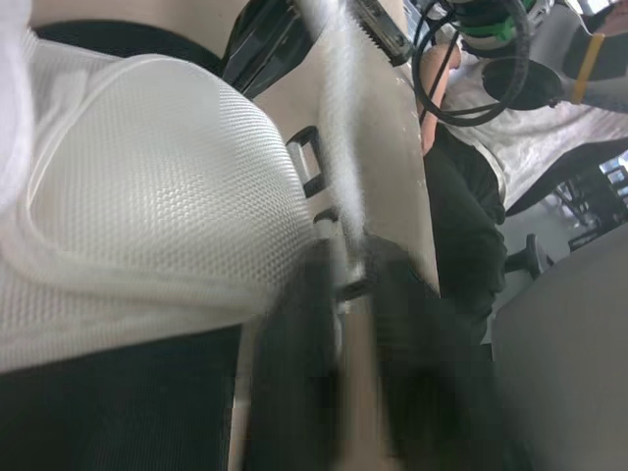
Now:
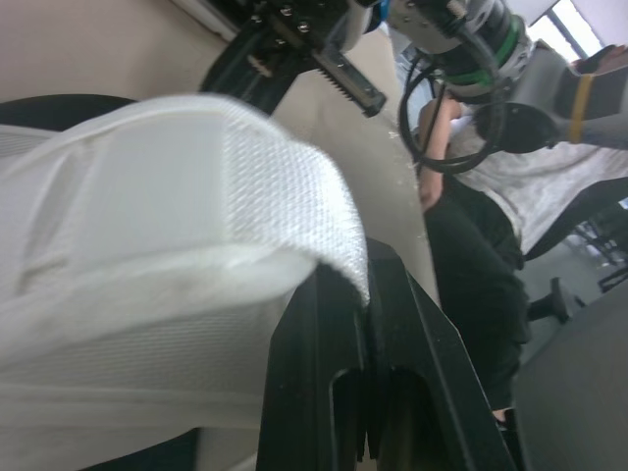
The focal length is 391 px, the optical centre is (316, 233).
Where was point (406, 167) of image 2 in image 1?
[411, 115]
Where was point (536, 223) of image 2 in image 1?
[519, 181]
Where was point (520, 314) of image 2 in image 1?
[498, 265]
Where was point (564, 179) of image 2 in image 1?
[552, 139]
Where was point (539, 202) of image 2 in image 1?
[524, 160]
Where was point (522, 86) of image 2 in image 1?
[536, 43]
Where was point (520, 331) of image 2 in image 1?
[496, 280]
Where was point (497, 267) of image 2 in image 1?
[479, 220]
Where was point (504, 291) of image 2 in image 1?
[484, 244]
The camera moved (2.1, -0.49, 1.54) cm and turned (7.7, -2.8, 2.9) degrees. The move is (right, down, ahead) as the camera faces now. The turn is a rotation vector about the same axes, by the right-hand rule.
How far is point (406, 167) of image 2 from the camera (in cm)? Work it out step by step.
Same point in image 1: (411, 115)
Lens distortion: small
Corrected for the turn = (411, 115) rotated by (-7.7, 2.8, -2.9) degrees = (423, 164)
Shift in x = 423 − 406 = 17 px
Pixels from centre = 423 − 316 = 107 px
Depth = (focal length × move right − pixels from centre × move ahead) / shift = (391 × 2.1 − 107 × 1.54) / 17 = (821.1 − 164.78) / 17 = 656.32 / 17 = 38.6 cm
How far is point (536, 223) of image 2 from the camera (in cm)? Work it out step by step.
Same point in image 1: (519, 181)
Lens distortion: small
Corrected for the turn = (519, 181) rotated by (-7.7, 2.8, -2.9) degrees = (540, 222)
Shift in x = 540 − 536 = 4 px, too small to triangulate
Depth ≈ 102.5 cm
